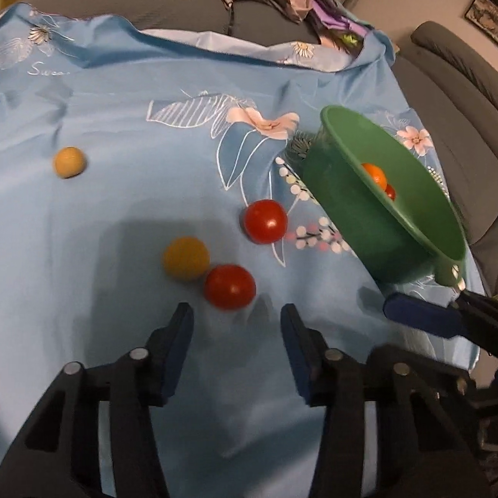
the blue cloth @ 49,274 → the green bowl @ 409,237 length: 22.8 centimetres
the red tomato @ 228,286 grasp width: 2.9 centimetres
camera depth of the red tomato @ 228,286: 12.4 centimetres
